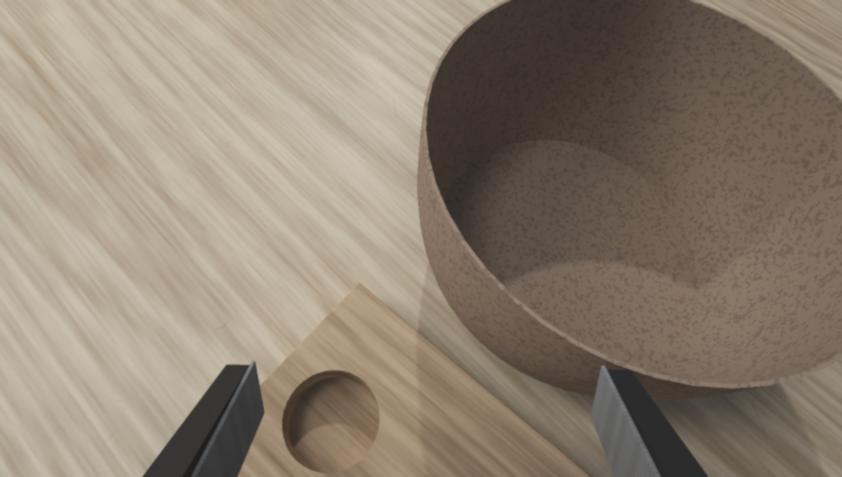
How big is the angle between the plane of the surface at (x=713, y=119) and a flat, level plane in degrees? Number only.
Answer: 83
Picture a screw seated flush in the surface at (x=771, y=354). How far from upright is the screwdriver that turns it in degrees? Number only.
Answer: 85
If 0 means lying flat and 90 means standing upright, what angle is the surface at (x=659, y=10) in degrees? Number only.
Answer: 90
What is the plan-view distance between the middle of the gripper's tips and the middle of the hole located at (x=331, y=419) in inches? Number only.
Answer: 1.1
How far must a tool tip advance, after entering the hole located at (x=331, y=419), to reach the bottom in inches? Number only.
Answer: 0.6
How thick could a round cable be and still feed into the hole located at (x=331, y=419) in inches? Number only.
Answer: 1.3
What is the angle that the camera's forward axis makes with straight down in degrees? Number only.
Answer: 27
